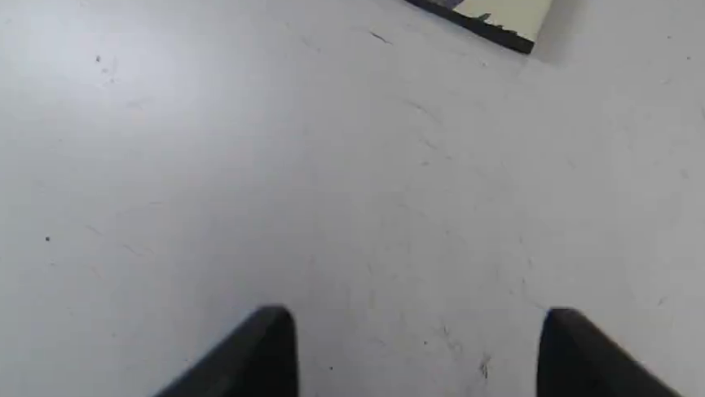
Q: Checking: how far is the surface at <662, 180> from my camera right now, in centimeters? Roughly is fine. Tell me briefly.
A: The range from the camera to the surface at <662, 180> is 25 centimeters.
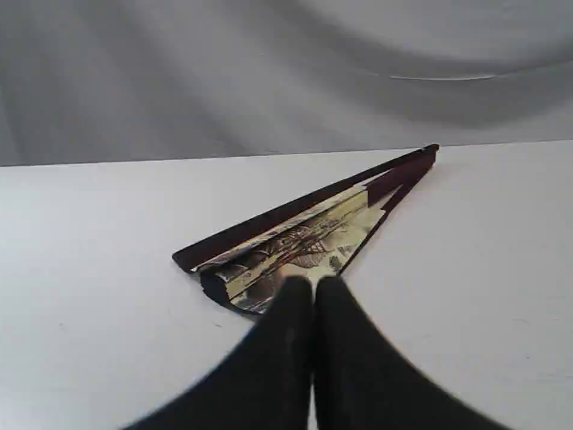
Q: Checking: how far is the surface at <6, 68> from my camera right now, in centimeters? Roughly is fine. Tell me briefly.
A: The range from the camera to the surface at <6, 68> is 135 centimeters.
